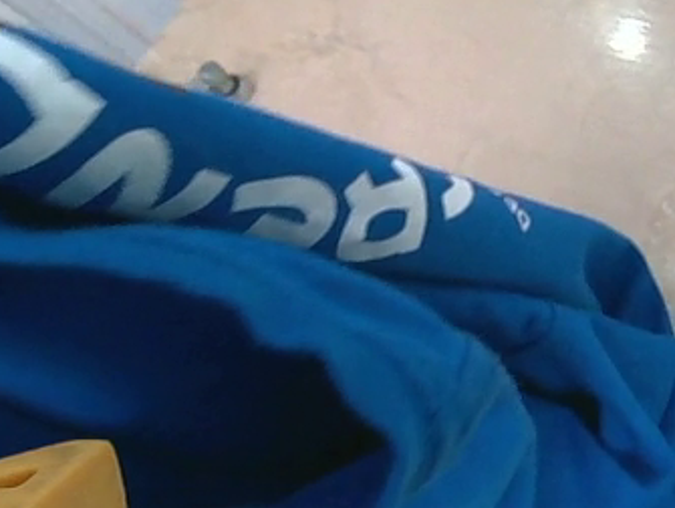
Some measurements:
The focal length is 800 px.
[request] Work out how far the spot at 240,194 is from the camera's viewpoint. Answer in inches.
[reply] 6
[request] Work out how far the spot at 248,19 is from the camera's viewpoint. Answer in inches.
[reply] 25
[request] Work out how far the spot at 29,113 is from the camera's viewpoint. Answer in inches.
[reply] 5
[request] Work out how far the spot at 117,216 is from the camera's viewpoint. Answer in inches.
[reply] 5
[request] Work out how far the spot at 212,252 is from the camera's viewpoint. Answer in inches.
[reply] 5
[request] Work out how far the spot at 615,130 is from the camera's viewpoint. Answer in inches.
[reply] 16
